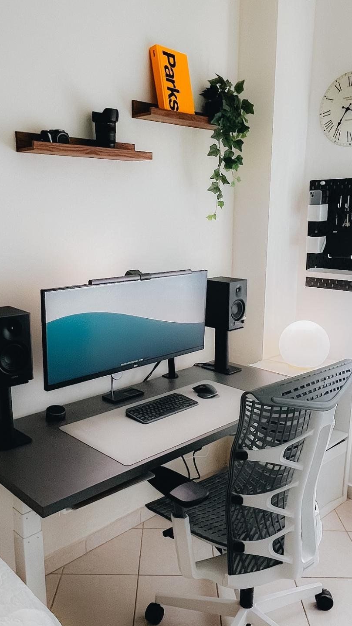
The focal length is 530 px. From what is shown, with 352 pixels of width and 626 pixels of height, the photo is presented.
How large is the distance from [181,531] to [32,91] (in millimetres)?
1507

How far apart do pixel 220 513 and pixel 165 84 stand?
1661 mm

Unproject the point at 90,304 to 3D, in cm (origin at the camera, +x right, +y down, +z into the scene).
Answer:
(-30, -3, 184)

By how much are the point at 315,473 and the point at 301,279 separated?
145 centimetres

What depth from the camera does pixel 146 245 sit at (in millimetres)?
2289

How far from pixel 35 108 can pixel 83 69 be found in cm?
27

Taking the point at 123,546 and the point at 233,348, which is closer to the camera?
the point at 123,546

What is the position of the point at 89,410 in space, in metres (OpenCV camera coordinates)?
(-0.33, 0.37, 1.98)

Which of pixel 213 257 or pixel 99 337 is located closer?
pixel 99 337

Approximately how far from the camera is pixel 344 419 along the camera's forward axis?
2.56 m

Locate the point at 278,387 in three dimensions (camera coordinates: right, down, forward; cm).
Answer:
(25, 19, 132)

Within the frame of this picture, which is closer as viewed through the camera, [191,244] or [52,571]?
[52,571]

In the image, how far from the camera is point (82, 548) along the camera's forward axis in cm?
219

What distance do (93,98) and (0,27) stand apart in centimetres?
40

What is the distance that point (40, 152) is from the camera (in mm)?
1745

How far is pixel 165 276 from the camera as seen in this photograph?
2.13 meters

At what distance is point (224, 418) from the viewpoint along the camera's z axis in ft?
6.26

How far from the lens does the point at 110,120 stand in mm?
1932

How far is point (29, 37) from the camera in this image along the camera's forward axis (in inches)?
70.0

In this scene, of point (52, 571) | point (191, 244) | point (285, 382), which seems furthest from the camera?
point (191, 244)

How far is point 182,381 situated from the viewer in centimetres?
232

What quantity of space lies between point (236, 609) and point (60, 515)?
77 centimetres

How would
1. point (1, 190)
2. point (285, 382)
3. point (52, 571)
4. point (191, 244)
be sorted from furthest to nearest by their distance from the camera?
point (191, 244) > point (52, 571) > point (1, 190) > point (285, 382)
